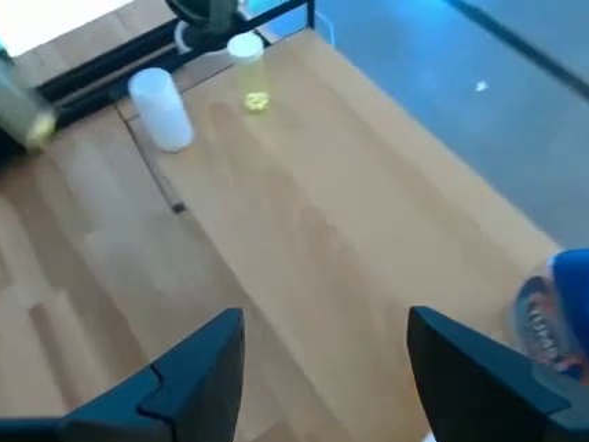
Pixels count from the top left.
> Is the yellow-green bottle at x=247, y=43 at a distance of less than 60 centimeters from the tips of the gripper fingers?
yes
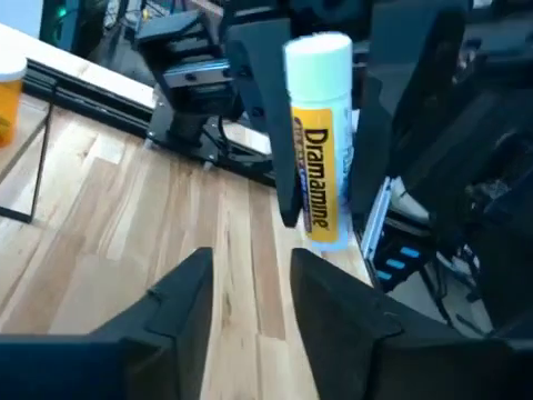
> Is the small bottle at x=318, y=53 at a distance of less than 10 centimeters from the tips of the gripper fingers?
yes
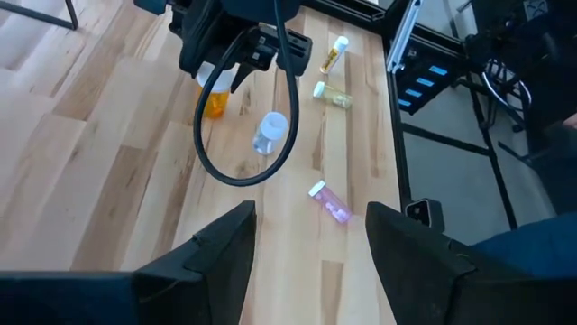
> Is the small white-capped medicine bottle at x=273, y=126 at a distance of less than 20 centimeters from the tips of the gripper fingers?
no
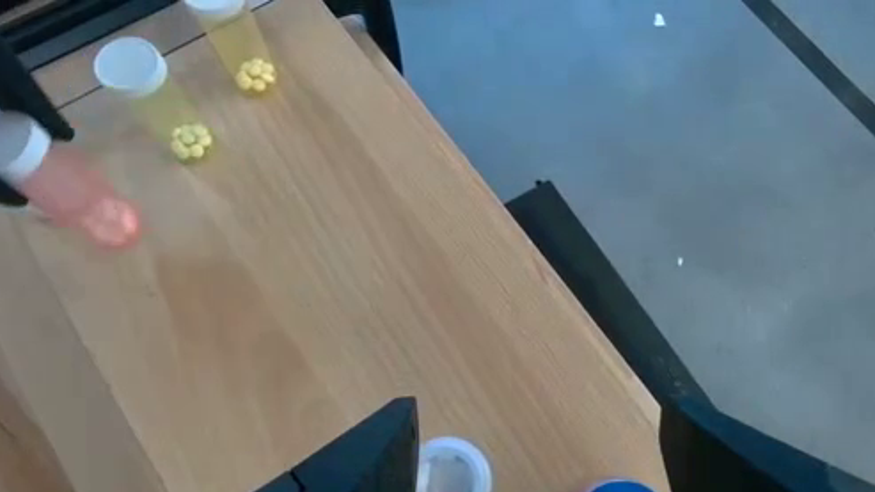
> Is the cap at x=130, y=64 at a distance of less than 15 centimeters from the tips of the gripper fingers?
no
